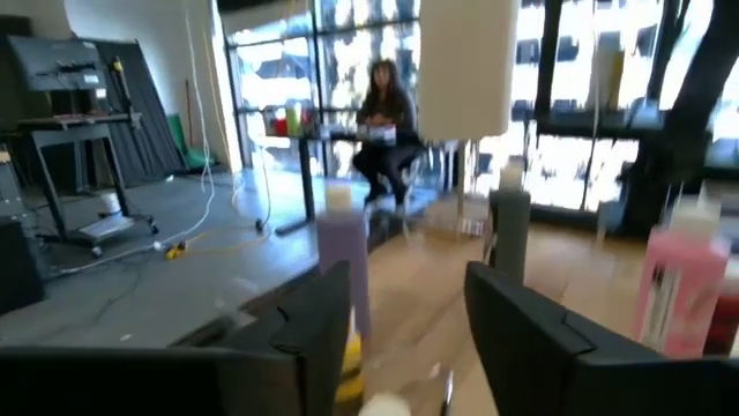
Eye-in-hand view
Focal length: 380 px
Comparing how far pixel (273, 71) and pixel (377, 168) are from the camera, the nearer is pixel (377, 168).
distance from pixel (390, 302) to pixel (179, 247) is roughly 276 centimetres
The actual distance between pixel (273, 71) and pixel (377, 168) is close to 216 centimetres.
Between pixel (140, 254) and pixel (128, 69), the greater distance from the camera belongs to pixel (128, 69).
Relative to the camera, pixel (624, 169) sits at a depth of 61 centimetres.
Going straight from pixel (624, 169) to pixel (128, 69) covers 507 centimetres.
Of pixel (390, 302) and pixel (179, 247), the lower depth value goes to pixel (390, 302).
